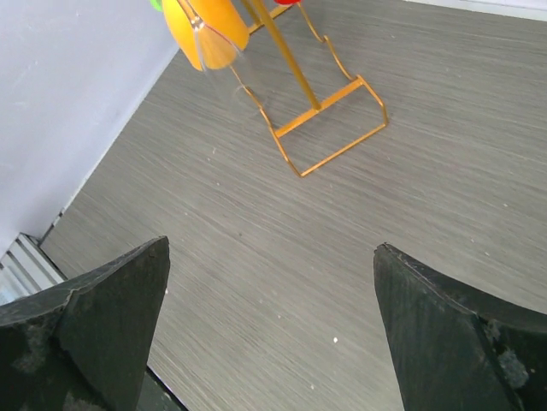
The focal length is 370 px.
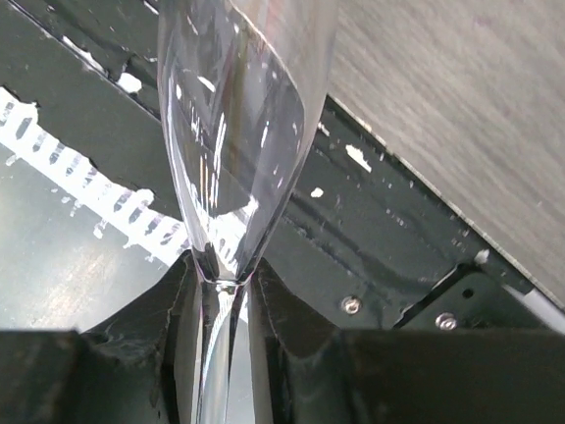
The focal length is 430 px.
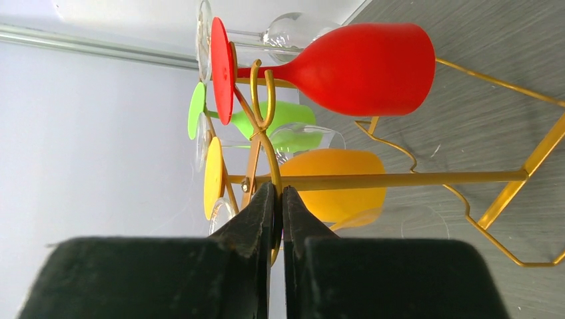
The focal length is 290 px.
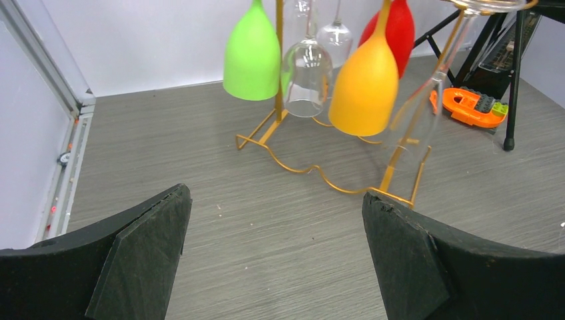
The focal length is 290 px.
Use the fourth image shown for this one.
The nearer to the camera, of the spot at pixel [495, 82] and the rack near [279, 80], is the rack near [279, 80].
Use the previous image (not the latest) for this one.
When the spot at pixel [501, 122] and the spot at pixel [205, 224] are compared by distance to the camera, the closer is the spot at pixel [501, 122].
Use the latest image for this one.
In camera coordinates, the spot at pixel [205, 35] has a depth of 67.4 cm.
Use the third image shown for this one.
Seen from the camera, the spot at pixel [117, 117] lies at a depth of 71.8 cm.
